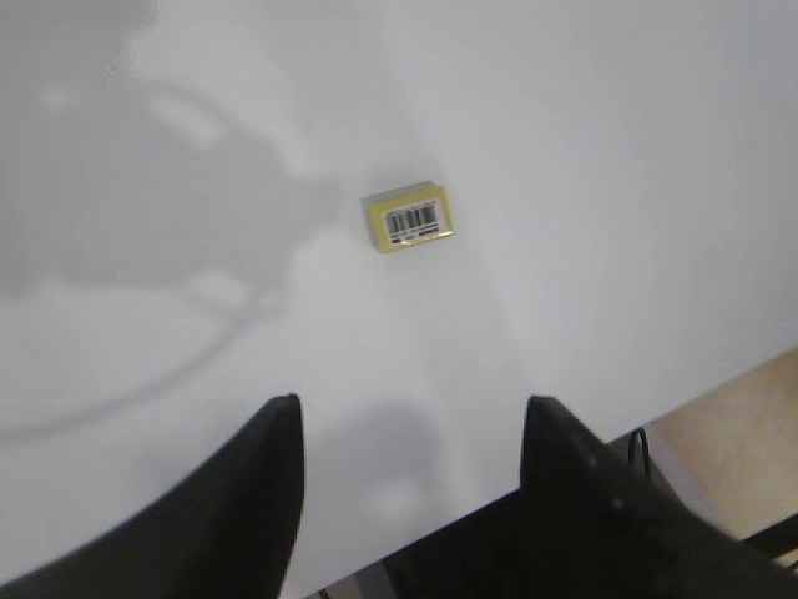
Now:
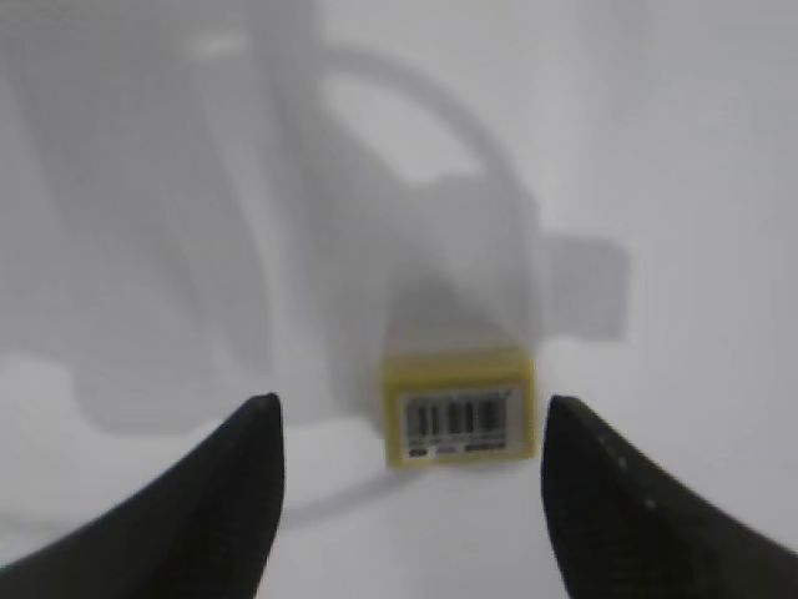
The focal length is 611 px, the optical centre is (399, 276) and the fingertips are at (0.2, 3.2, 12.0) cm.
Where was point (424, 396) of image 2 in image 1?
[393, 210]
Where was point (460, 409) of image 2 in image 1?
[413, 214]
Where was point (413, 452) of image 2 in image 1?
[393, 241]
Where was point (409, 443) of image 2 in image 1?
[391, 237]
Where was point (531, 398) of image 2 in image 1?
[446, 202]
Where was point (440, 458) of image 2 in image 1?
[408, 242]
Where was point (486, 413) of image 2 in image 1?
[426, 214]
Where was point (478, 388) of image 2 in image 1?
[419, 202]
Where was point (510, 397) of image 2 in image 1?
[435, 203]
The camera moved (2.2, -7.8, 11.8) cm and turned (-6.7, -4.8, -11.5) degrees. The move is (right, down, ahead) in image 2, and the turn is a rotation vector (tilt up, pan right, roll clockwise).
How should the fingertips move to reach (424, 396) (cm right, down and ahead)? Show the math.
Same point in image 1: (393, 210)
Lens distortion: small
Without the rotation = (393, 210) rotated by (6.7, 4.8, 11.5) degrees = (465, 142)
Disparity in y = 142 − 396 = -254 px
Pixels from centre = 142 − 276 = -134 px
Depth = (focal length × move down − pixels from centre × move ahead) / disparity = (611 × (-7.8) − (-134) × 11.8) / (-254) = (-4765.8 − (-1581.2)) / (-254) = -3184.6 / (-254) = 12.5 cm
Right of the camera = (x − centre x) × depth / focal length = (424 − 399) × 12.5 / 611 = 0.5 cm
Down from the camera = (y − centre y) × depth / focal length = (396 − 276) × 12.5 / 611 = 2.5 cm
From the fingertips = (right, down, depth) − fingertips = (0.5, 2.5, 12.5) − (0.2, 3.2, 12.0) = (0.3, -0.7, 0.5) cm
If I closed now, would that point be between the fingertips? maybe
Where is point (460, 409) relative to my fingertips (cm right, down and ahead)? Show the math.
Same point in image 1: (413, 214)
Lens distortion: small
Without the rotation = (413, 214) rotated by (6.7, 4.8, 11.5) degrees = (485, 150)
Disparity in y = 150 − 409 = -259 px
Pixels from centre = 150 − 276 = -126 px
Depth = (focal length × move down − pixels from centre × move ahead) / disparity = (611 × (-7.8) − (-126) × 11.8) / (-259) = (-4765.8 − (-1486.8)) / (-259) = -3279 / (-259) = 12.7 cm
Right of the camera = (x − centre x) × depth / focal length = (460 − 399) × 12.7 / 611 = 1.3 cm
Down from the camera = (y − centre y) × depth / focal length = (409 − 276) × 12.7 / 611 = 2.8 cm
From the fingertips = (right, down, depth) − fingertips = (1.3, 2.8, 12.7) − (0.2, 3.2, 12.0) = (1.1, -0.4, 0.7) cm
If I closed now, would that point be between the fingertips? maybe
